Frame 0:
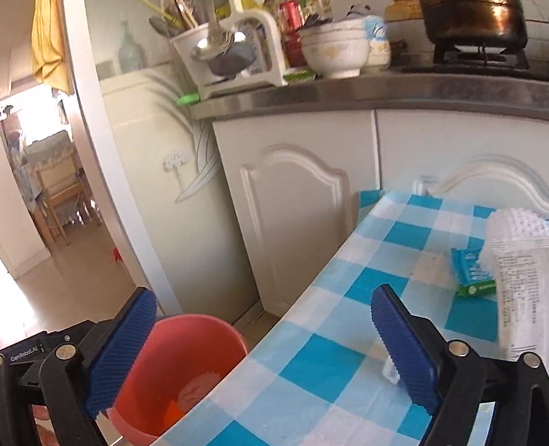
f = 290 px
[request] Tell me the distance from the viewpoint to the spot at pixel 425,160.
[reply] 0.417 m
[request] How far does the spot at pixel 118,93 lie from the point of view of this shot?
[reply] 0.552 m
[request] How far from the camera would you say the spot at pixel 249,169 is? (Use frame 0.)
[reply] 0.670 m
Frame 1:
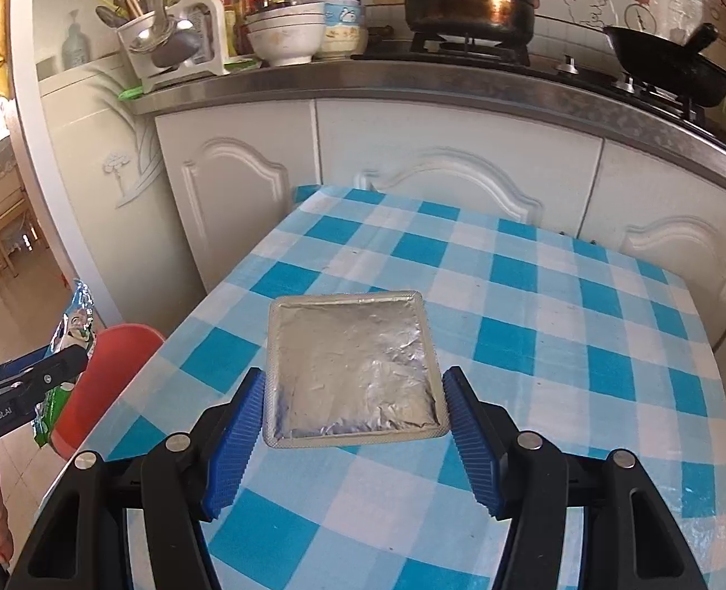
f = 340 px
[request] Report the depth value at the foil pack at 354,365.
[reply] 0.120 m
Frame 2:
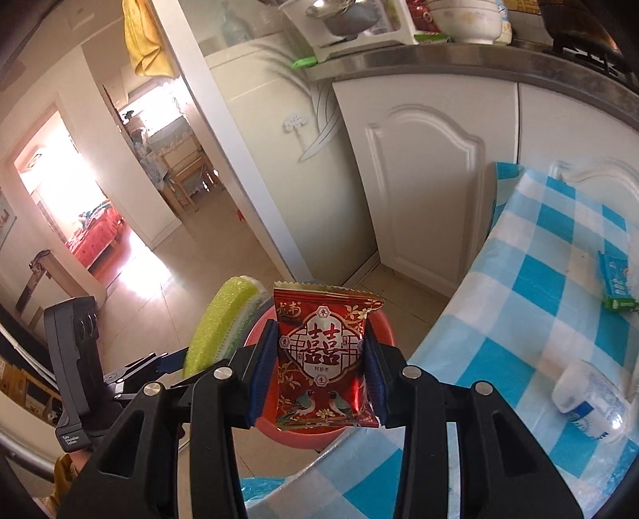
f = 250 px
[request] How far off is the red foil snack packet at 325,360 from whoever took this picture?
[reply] 0.102 m
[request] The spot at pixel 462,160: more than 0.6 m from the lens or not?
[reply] No
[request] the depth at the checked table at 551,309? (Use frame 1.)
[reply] 0.316 m
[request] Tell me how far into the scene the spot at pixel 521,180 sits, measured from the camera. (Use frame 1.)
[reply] 0.412 m
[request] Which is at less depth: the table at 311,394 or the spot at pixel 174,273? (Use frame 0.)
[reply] The table at 311,394
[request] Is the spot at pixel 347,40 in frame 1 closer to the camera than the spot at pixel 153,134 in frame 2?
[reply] Yes
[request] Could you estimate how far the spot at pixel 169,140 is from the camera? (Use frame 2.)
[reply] 1.678 m
